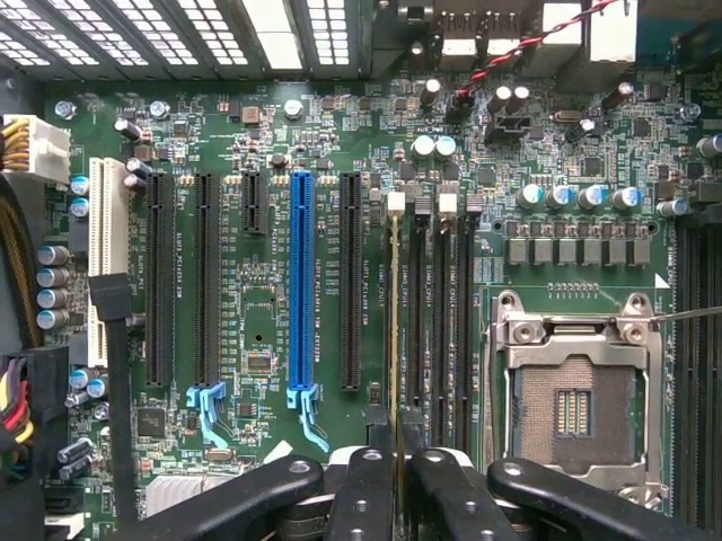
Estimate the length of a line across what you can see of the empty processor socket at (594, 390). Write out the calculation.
Physical span ≈ 6.4 cm
Opposite edges: (507, 389), (657, 391)
Apparent span = √((657 - 507)² + (391 - 389)²) = 150 px
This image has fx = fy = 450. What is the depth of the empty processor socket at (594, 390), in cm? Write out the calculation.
Depth = focal length · physical span / apparent span = 450 · 6.4 / 150 = 19.2 cm
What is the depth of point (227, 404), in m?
0.193
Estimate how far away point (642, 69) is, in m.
0.190
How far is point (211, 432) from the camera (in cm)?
17.8
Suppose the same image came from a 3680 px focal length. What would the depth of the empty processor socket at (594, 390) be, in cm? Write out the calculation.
Depth = focal length · physical span / apparent span = 3680 · 6.4 / 150 = 157.0 cm
